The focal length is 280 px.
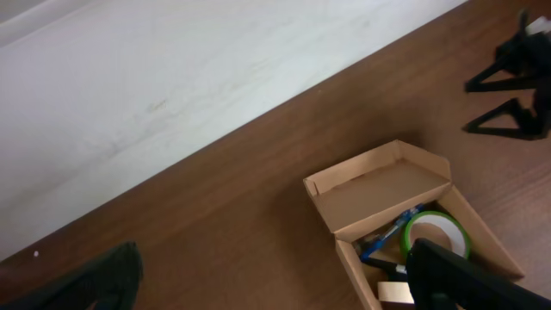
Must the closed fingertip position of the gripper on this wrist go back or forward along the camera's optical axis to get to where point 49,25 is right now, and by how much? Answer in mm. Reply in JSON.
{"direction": "forward", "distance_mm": 236}

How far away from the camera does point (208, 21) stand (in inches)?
16.59

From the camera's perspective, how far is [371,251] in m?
0.474

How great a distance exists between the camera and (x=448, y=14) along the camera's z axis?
69.1 centimetres

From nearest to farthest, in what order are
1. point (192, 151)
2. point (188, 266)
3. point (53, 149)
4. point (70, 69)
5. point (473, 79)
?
point (473, 79)
point (70, 69)
point (53, 149)
point (188, 266)
point (192, 151)

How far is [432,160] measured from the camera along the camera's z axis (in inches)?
18.24

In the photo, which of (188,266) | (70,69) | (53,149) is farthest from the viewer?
(188,266)

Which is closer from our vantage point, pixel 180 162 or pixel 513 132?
pixel 513 132

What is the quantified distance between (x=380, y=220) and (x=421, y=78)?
14.27 inches

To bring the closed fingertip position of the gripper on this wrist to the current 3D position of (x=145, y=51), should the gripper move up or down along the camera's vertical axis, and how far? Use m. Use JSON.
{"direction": "up", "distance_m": 0.188}

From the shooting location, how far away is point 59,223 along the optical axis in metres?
0.609

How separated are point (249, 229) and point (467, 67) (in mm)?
586

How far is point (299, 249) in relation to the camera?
0.506m

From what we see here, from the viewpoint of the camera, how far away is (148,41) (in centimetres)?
40.2

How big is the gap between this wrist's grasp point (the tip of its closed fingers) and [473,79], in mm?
375

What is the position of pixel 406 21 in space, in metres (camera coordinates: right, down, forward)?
(0.304, -0.314, 0.647)

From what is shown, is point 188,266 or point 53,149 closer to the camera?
point 53,149

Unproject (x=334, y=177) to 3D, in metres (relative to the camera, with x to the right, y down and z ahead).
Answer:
(0.109, 0.042, 0.532)

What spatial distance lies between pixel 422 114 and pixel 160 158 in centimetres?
56.2

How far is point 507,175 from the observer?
0.495 metres

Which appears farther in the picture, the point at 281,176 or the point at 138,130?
the point at 281,176

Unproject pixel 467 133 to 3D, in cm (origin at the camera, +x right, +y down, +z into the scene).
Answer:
(37.2, -4.2, 54.2)

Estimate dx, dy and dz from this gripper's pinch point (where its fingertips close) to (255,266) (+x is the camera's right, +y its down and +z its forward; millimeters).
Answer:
(-38, 168, 412)

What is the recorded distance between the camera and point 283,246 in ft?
1.684

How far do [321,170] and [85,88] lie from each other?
1.392ft

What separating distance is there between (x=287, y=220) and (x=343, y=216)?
4.95 inches

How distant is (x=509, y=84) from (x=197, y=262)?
0.550 m
